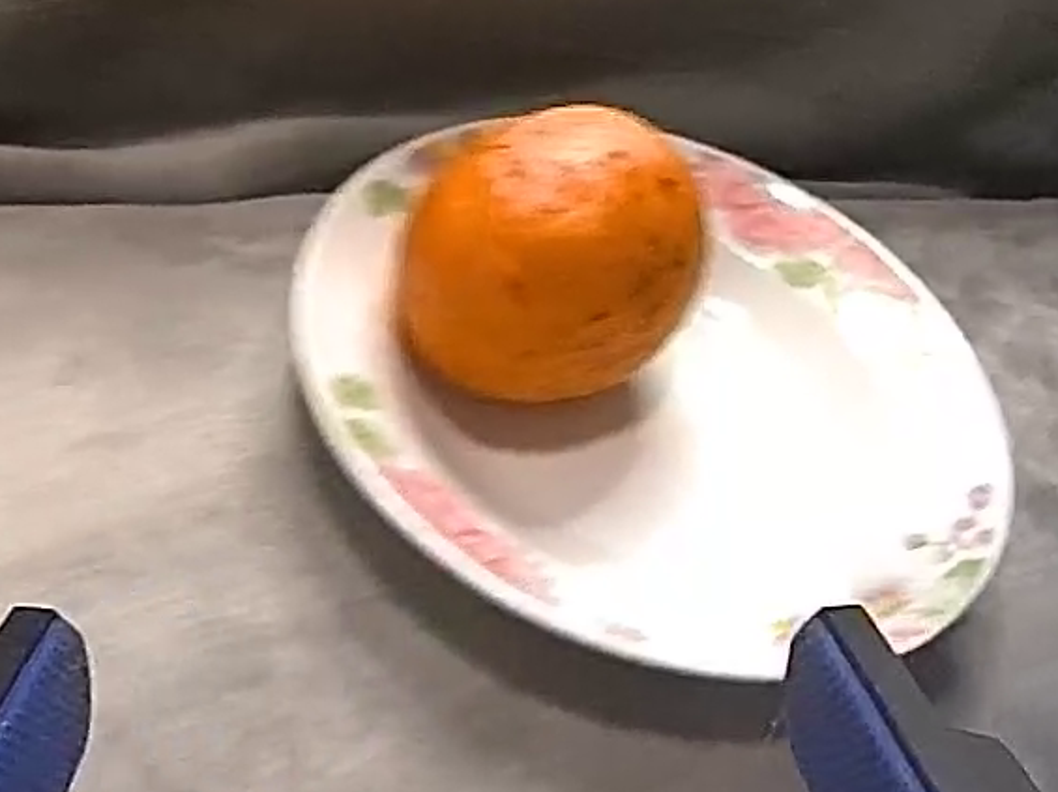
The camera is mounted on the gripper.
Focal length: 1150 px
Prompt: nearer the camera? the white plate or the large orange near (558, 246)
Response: the large orange

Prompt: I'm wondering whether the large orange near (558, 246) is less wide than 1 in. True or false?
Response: false

